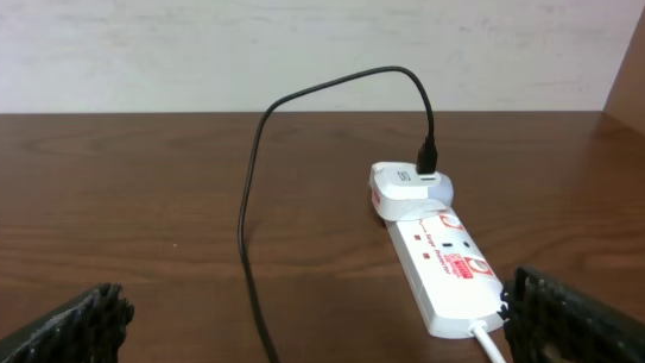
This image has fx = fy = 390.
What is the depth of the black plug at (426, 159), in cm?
34.9
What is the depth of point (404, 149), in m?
0.513
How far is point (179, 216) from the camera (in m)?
0.386
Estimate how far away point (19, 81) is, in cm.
56.6
